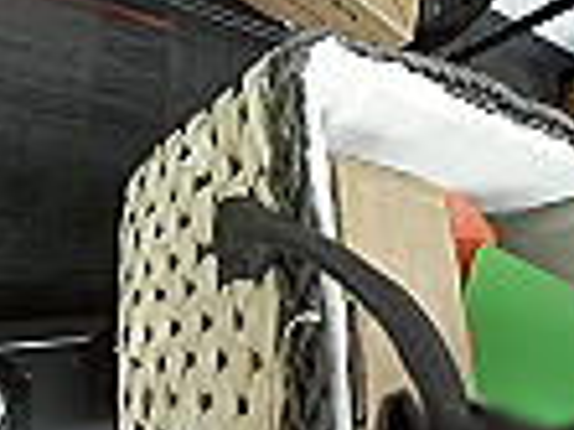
- Measure the spot at (224,49) to the spot at (2,33), straight line. (in cm)
- Approximately 37.9 centimetres.
- If I'm looking through this camera, how far away is the spot at (111,44), in cm?
- Approximately 85.8 centimetres.
- Could you estimate how far the spot at (64,49) is from the camera, in cm?
- Approximately 81.7 centimetres.
- Measure the spot at (64,49) to the spot at (111,44), straight line. (in cm)
- Approximately 7.7 centimetres.
- What is the direct line distance between the spot at (28,121) and the spot at (90,49), in cm?
- Approximately 16.7 centimetres.
- Depth reading at the spot at (28,121), in cm?
- Approximately 77.5 centimetres.
- Roughly how much farther back than the spot at (2,33) is the spot at (224,49), in cm?
- Approximately 19.8 centimetres.
